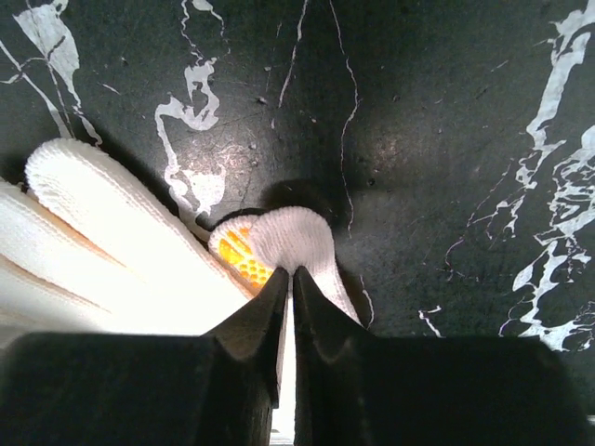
Input: Estimate how far from the lens the point at x=132, y=33 is. I need it in inches. Leave out the unit.
Output: 4.0
Input: Estimate the distance from the camera to the point at x=202, y=200. I need it in inches. Leave out the unit.
Output: 5.4
Input: What is the distance between the camera and the point at x=257, y=292? I need it in inches. Leave out the unit.
Output: 6.1
Input: The point at x=127, y=225 vs the point at x=355, y=78: is the first one farther from the camera?
Output: Yes.
Input: Compute the depth of the point at x=489, y=170 in camera coordinates. I need it in inches. Leave out the unit.
Output: 4.9
Input: Guess how far the point at x=503, y=280 is from the lens. I need it in inches. Leave out the unit.
Output: 6.3
